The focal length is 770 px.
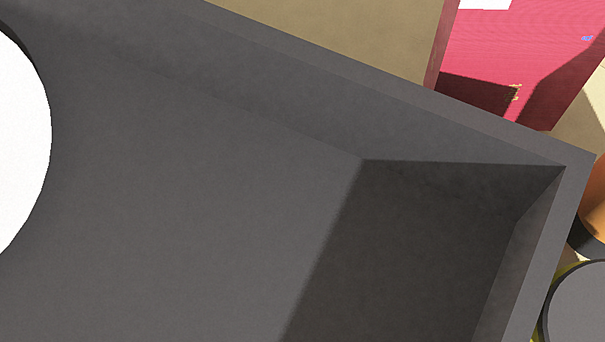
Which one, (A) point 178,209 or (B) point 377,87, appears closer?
(B) point 377,87

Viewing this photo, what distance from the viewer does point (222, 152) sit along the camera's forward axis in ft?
1.792

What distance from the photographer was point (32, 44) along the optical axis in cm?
58.0

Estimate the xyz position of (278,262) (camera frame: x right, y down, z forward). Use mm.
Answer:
(-16, 62, 519)

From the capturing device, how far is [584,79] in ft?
1.528

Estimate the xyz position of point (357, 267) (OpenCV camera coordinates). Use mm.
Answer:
(37, 65, 516)

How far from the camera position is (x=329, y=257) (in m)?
0.519

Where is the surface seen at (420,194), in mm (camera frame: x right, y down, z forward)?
(82, 16, 531)

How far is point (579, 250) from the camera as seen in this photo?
512 mm

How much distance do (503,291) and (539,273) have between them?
0.057 meters

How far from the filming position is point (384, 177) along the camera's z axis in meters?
0.536

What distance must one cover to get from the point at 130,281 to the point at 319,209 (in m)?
0.137

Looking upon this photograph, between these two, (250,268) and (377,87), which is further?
(250,268)

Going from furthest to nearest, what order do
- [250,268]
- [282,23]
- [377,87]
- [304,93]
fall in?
[282,23], [250,268], [304,93], [377,87]

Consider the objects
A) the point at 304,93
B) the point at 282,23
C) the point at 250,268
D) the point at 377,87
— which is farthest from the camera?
the point at 282,23

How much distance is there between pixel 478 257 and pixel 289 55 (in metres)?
0.193

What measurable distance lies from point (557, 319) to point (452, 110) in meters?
0.124

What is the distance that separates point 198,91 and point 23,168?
5.25 inches

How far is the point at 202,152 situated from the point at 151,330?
0.129m

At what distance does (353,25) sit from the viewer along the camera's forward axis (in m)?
0.579

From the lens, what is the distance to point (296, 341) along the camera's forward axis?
19.74 inches

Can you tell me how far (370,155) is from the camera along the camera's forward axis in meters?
0.528

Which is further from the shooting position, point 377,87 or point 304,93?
point 304,93
